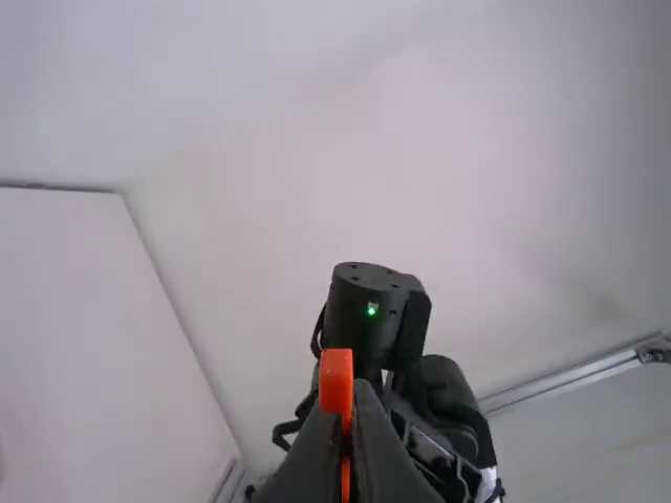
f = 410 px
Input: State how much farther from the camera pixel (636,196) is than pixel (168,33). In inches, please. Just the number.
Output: 15.5
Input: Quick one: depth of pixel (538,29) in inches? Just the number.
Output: 33.3
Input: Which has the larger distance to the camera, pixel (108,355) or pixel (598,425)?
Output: pixel (598,425)
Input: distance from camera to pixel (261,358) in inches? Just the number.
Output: 38.7
